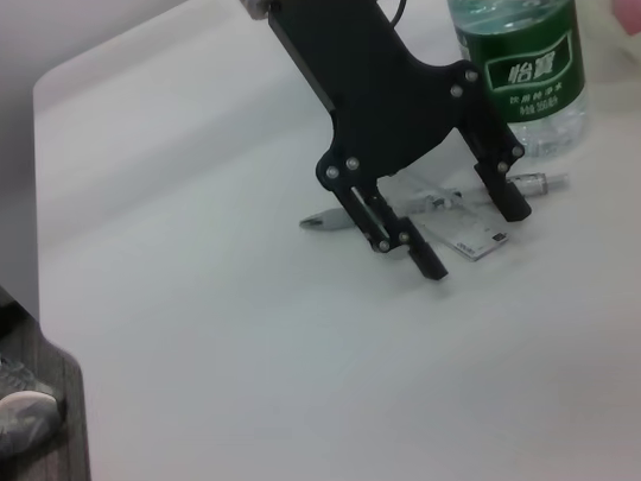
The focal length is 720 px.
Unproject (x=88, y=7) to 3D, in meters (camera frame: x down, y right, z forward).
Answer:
(-0.238, -0.237, 0.750)

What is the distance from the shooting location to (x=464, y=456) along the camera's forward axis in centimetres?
28.6

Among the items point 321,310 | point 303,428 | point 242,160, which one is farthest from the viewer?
point 242,160

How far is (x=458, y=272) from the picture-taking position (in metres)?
0.357

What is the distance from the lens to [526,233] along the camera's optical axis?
0.360 meters

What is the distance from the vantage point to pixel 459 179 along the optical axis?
0.407 m

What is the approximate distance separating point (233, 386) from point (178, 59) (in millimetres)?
398

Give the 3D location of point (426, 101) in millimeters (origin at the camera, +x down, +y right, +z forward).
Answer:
(-58, 44, 301)

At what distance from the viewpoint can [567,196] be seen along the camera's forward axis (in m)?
0.368

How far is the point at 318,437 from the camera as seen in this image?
317 millimetres

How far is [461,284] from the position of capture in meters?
0.351

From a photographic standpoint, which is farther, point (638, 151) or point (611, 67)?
point (611, 67)

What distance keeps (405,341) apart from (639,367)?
0.101 m

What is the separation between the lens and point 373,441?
306 millimetres

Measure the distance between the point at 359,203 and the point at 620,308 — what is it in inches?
4.78

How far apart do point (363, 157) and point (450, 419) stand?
116mm

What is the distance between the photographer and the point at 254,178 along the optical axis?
482mm

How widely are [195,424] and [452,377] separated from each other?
0.126 meters

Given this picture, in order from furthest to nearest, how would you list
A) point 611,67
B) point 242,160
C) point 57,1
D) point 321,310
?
1. point 57,1
2. point 242,160
3. point 611,67
4. point 321,310

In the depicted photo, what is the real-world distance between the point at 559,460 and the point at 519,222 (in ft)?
0.437

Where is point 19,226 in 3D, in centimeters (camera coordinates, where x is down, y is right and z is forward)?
(-1.7, -35.3, 86.0)

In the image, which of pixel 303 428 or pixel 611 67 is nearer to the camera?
pixel 303 428

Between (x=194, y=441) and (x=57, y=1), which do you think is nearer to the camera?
(x=194, y=441)
